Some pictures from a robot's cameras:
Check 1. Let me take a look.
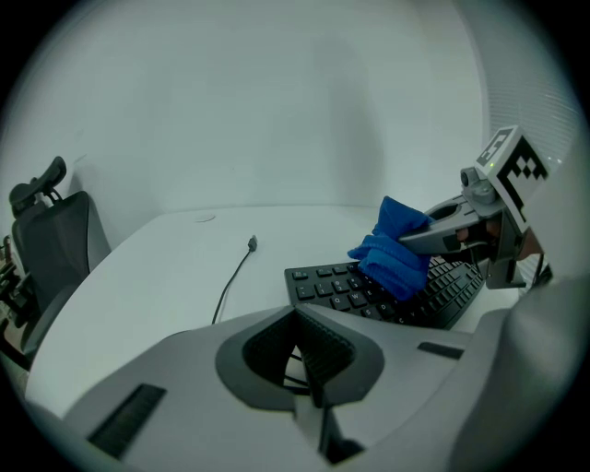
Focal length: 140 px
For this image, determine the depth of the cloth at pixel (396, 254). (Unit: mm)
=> 123
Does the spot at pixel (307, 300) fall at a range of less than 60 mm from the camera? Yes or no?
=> No.
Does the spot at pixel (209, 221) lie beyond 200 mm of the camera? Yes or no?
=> Yes.
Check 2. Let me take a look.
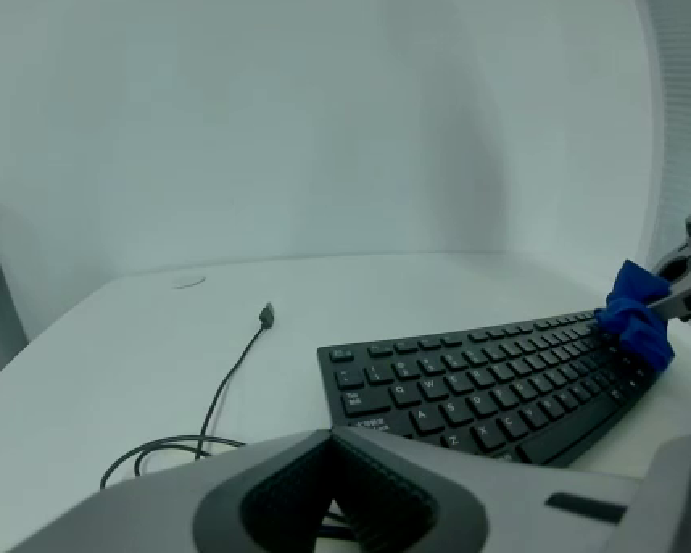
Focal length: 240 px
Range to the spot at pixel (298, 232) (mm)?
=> 464
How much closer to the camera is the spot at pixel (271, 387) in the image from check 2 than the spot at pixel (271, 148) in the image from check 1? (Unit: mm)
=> 207
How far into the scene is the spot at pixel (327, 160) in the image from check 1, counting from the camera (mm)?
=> 414
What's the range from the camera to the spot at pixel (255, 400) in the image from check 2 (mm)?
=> 146
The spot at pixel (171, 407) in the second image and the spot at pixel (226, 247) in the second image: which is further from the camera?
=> spot at pixel (226, 247) in the second image
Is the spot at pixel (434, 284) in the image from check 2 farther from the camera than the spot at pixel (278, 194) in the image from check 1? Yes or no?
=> No.
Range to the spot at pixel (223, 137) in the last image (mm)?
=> 376
